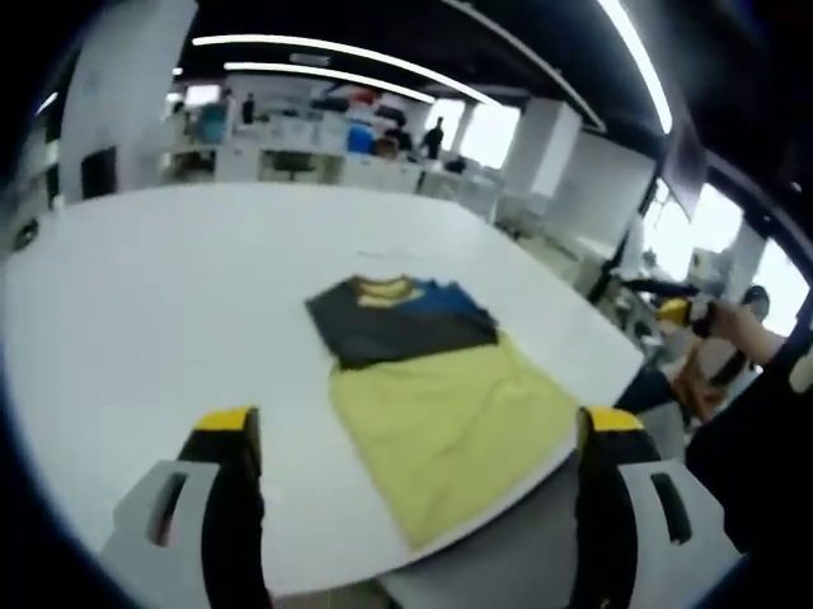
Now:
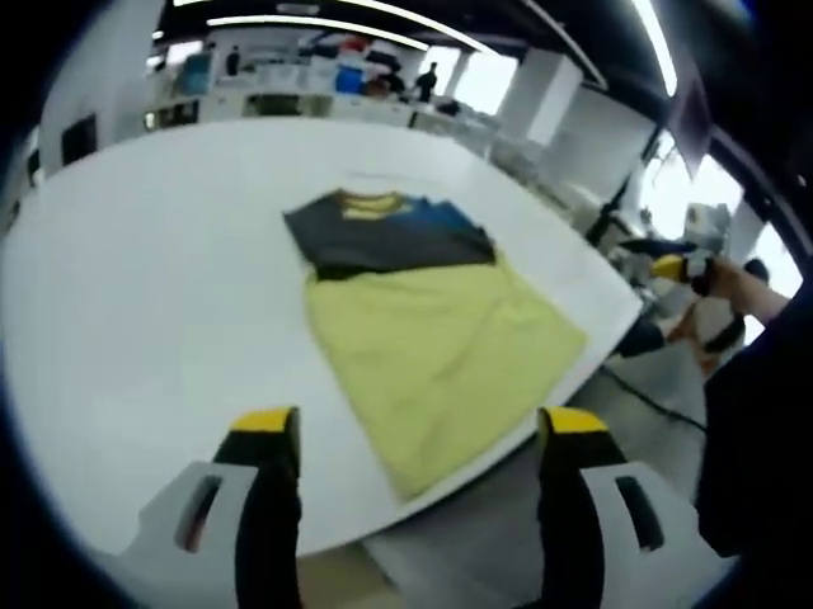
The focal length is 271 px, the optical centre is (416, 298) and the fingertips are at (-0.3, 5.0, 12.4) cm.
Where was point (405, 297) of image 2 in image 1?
[417, 383]
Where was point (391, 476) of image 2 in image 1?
[403, 528]
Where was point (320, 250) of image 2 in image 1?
[342, 341]
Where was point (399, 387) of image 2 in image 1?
[412, 461]
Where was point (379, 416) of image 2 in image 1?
[395, 485]
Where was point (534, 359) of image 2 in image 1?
[530, 431]
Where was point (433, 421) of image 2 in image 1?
[441, 487]
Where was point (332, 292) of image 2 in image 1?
[353, 381]
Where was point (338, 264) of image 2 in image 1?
[358, 355]
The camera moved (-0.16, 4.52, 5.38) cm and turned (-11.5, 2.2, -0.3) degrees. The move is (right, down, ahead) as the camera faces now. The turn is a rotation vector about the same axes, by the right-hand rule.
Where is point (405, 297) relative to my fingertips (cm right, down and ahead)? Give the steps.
Same point in image 1: (417, 383)
Lens distortion: too large to triangulate
Depth by eye: about 32.0 cm
Right of the camera = (x - centre x) * depth / focal length = (405 - 416) * 32.0 / 271 = -1.3 cm
Down from the camera = (y - centre y) * depth / focal length = (297 - 298) * 32.0 / 271 = -0.1 cm
From the fingertips = (right, down, depth) - fingertips = (-1.3, -0.1, 32.0) - (-0.3, 5.0, 12.4) = (-1.0, -5.1, 19.6) cm
If I closed now, would that point be between the fingertips? no
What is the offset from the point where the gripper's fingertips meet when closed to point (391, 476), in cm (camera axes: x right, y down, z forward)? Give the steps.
Same point in image 1: (403, 528)
Lens distortion: too large to triangulate
Depth by eye: about 18.2 cm
Right of the camera: about -2.0 cm
Down from the camera: about 14.3 cm
From the fingertips = (right, down, depth) - fingertips = (-2.0, 14.3, 18.2) - (-0.3, 5.0, 12.4) = (-1.7, 9.3, 5.8) cm
If I closed now, would that point be between the fingertips? no
